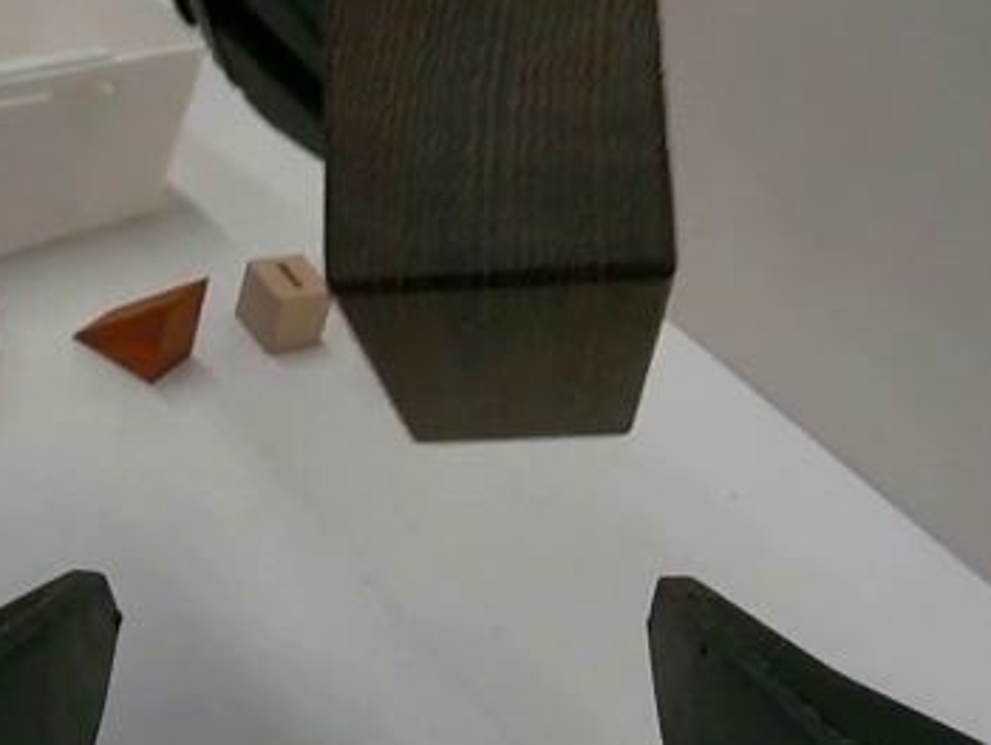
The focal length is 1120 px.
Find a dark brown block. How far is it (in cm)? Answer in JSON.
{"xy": [496, 154], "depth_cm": 9.5}
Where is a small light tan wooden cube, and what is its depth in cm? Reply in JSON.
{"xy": [284, 304], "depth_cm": 48.5}
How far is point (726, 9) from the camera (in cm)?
55.6
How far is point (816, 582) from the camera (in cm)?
50.3
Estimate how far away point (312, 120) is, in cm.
17.2
